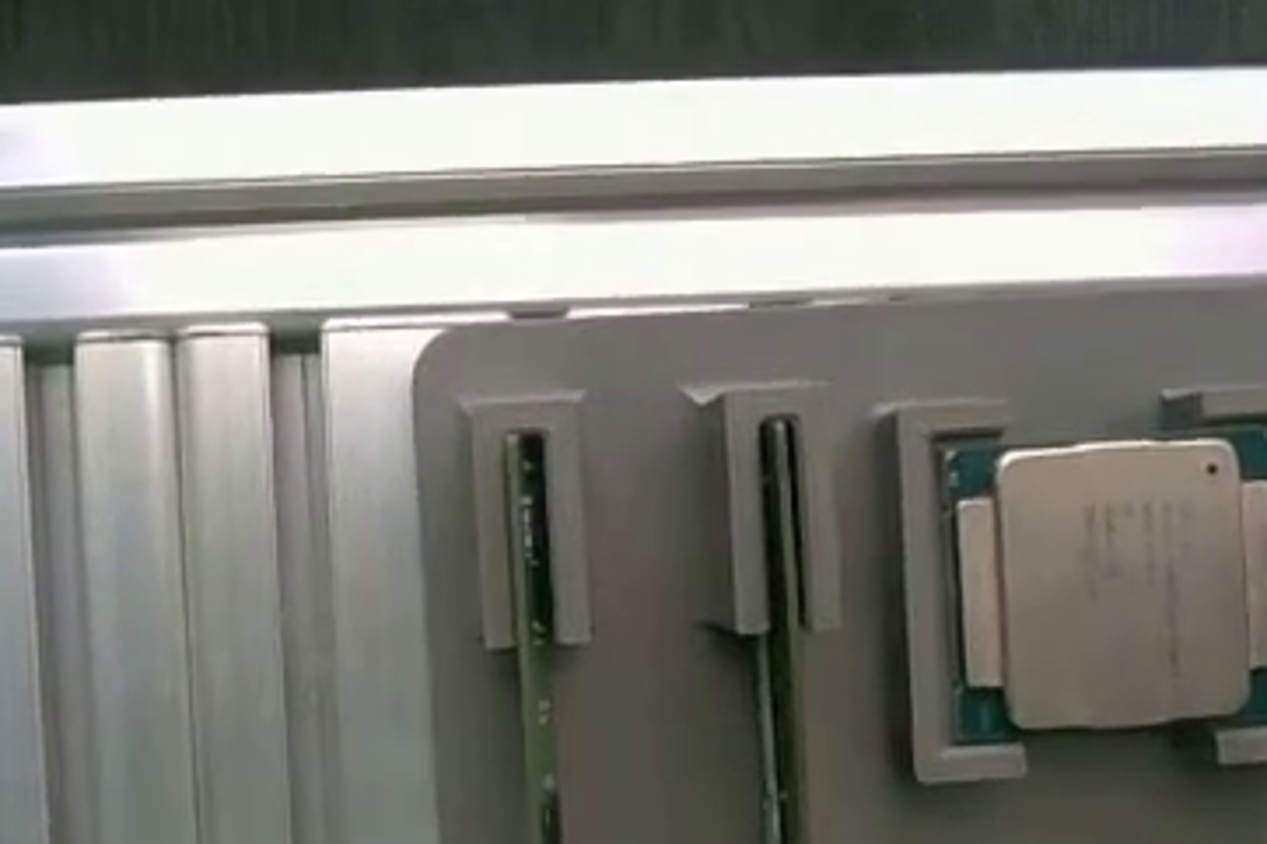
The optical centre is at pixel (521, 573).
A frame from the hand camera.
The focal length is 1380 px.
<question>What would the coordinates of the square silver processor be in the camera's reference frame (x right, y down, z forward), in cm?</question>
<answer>(9.0, 0.2, 20.8)</answer>
